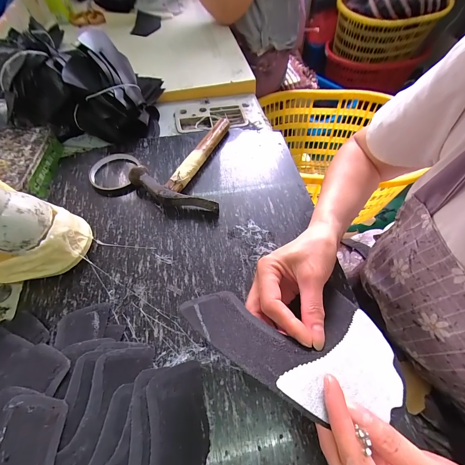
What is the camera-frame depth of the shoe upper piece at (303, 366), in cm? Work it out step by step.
Opposite edges: (210, 294), (388, 422)
Actual size across the line of sight ≈ 18.6 cm
Size in pixels = √((388 - 210)² + (422 - 294)²) = 219 px
Focal length ≈ 240 px
Depth = focal length · actual size / size in pixels = 240 · 18.6 / 219 = 20.4 cm
